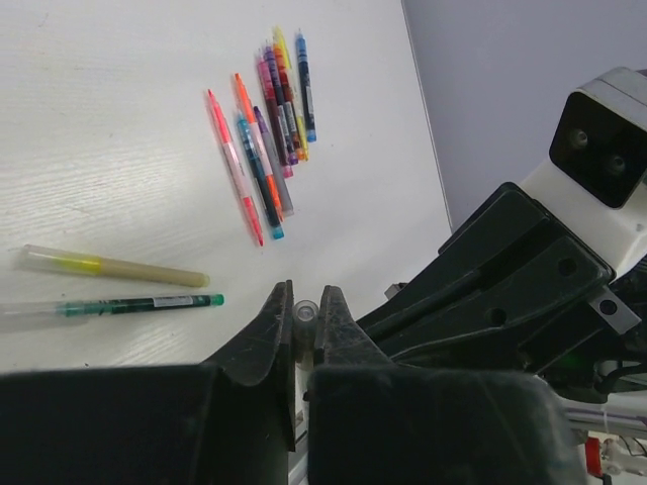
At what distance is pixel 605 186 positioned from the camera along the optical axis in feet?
0.531

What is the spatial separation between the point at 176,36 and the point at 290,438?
317 millimetres

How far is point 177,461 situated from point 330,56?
0.497m

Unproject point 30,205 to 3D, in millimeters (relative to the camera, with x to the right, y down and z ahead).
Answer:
(-168, -24, 223)

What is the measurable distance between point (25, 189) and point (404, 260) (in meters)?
0.445

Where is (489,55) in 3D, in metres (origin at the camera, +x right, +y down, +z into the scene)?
(0.267, -0.316, 0.640)

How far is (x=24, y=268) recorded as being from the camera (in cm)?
21.8

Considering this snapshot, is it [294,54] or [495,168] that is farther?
[495,168]

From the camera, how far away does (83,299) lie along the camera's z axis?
0.785 feet

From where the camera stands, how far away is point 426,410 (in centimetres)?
3.1

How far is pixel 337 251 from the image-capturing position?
0.443 metres

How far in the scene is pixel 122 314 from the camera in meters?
0.256

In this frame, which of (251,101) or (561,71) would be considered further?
(561,71)

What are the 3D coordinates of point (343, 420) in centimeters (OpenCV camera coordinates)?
(0.1, 1.4, 3.3)

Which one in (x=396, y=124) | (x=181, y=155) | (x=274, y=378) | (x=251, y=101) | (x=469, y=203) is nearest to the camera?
(x=274, y=378)

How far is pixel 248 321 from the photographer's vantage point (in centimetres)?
33.6

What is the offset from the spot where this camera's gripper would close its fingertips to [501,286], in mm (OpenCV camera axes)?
(78, -1, 12)

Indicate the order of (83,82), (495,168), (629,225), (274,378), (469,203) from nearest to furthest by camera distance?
(274,378), (629,225), (83,82), (495,168), (469,203)

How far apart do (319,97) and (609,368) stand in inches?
14.36

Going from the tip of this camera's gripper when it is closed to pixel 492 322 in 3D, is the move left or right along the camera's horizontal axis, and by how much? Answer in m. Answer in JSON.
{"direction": "right", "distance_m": 0.074}

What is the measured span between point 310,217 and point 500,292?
27.0 cm

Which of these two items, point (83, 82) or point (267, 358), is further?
point (83, 82)

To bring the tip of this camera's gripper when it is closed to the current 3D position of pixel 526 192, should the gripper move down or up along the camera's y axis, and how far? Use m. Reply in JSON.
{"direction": "up", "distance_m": 0.042}

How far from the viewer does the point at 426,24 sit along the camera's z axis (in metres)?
0.681

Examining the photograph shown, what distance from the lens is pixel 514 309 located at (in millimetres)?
157

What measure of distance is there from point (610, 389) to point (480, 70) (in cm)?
55.9

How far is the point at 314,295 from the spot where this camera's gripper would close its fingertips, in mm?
259
